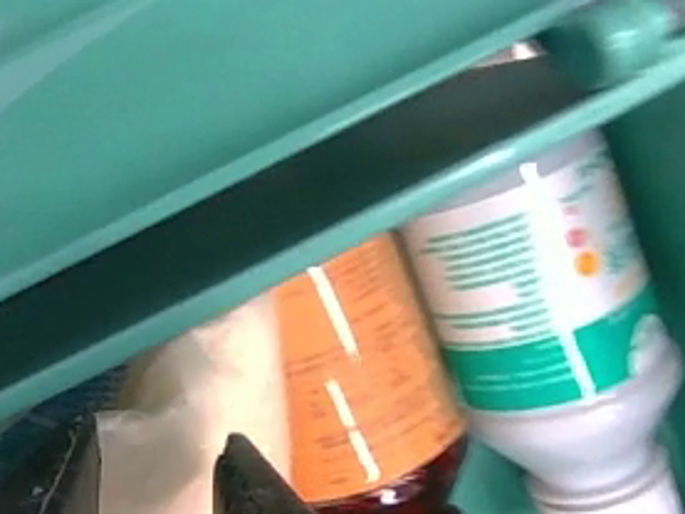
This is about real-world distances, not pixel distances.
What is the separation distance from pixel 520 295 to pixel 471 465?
0.212ft

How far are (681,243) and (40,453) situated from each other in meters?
0.136

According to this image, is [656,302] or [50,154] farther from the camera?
[656,302]

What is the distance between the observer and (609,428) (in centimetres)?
20.4

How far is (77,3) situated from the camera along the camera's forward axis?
127 millimetres

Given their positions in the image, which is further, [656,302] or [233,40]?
[656,302]

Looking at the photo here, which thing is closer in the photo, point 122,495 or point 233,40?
point 233,40

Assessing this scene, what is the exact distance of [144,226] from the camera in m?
0.109

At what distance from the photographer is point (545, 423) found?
0.204 metres

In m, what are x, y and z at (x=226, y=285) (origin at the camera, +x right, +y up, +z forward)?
(-0.013, -0.003, 0.105)

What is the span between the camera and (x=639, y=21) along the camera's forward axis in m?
0.106

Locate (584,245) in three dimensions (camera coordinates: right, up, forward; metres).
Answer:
(0.045, 0.002, 0.195)

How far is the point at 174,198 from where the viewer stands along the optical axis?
4.31 inches

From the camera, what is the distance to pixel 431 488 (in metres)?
0.201

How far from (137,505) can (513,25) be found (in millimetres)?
98

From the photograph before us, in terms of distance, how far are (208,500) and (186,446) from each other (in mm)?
13

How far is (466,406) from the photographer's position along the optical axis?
0.213 meters
